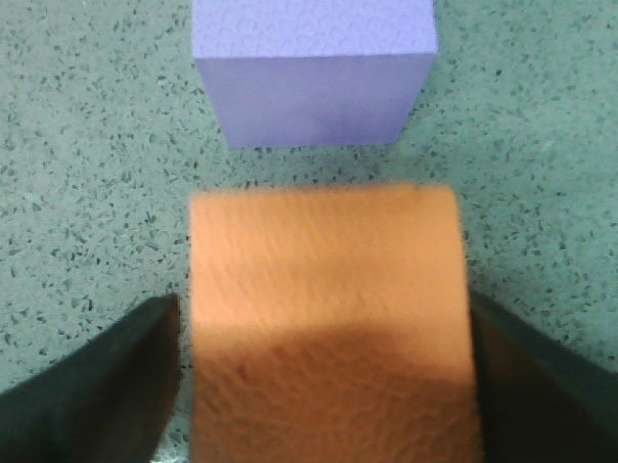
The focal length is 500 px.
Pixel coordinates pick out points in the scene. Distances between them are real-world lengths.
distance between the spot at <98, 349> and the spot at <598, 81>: 19.0 cm.
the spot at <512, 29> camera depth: 19.1 cm.
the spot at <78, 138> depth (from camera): 18.0 cm.
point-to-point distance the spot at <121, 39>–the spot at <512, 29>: 14.9 cm.
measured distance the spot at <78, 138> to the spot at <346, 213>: 11.7 cm.
